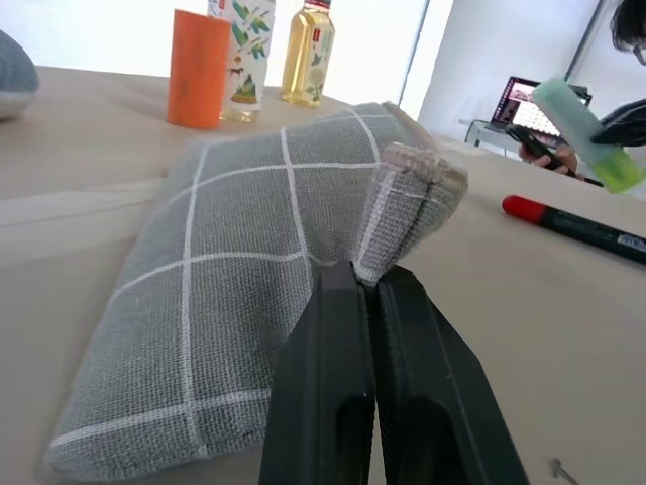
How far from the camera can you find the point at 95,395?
3.53 inches

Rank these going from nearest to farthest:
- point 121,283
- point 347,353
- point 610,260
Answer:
point 347,353, point 121,283, point 610,260

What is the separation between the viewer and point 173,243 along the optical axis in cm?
13.0

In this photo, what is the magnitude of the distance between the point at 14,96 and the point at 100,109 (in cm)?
9.1

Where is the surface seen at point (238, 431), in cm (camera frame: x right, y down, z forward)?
(-1.8, 4.2, 8.7)

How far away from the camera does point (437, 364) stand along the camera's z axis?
0.207 ft

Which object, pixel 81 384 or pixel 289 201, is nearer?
pixel 81 384

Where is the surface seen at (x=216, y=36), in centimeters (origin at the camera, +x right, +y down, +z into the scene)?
(-9.3, -18.2, 34.5)

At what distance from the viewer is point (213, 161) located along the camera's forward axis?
171 mm

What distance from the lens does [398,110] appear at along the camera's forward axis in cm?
19.5

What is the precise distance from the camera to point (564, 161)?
0.75m

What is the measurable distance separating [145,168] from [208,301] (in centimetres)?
17.4

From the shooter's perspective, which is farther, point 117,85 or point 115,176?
point 117,85

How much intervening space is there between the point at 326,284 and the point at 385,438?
1.14 inches

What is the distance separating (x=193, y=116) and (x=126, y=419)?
335 millimetres

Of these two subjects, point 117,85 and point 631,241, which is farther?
point 117,85

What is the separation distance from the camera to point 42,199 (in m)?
0.18

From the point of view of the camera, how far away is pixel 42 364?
9.8cm

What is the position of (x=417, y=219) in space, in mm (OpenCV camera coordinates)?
(19, -5, 77)

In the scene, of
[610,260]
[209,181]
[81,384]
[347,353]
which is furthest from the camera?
[610,260]

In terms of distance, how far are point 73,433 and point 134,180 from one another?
171mm

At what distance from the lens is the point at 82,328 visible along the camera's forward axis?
110 millimetres

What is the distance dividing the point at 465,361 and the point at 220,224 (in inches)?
3.67
